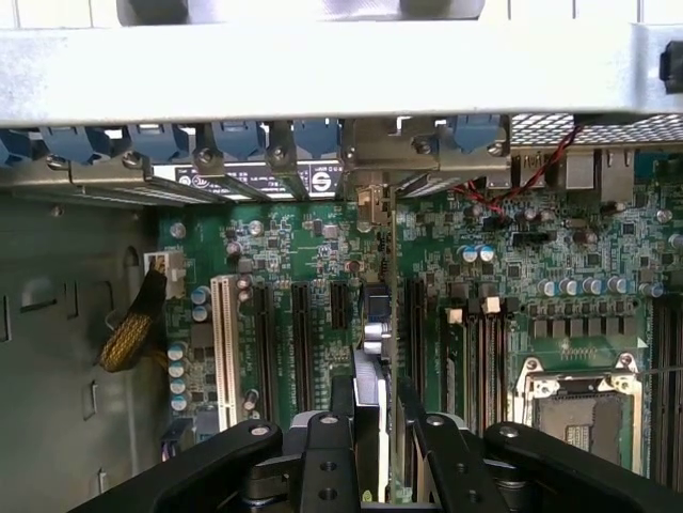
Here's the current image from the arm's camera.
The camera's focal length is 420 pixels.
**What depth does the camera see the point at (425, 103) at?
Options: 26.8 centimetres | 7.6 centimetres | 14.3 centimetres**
7.6 centimetres

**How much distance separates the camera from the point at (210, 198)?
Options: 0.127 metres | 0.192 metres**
0.192 metres

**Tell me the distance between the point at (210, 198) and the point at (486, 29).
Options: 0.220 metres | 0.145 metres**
0.145 metres

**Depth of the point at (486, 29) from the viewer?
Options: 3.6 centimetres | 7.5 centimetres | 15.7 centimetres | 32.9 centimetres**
7.5 centimetres

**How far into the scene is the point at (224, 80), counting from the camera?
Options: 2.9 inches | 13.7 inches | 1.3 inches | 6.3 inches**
2.9 inches

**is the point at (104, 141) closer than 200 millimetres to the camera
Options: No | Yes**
Yes

